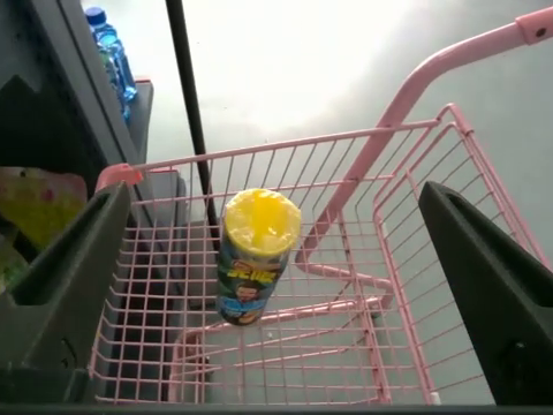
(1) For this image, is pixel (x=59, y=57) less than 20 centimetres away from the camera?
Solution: no
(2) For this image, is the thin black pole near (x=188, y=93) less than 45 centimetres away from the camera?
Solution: no
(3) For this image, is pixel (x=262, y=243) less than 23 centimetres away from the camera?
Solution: no
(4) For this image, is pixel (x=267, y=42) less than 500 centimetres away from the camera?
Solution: yes
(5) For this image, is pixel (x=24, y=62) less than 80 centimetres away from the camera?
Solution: yes
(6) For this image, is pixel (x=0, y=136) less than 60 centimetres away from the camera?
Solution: yes
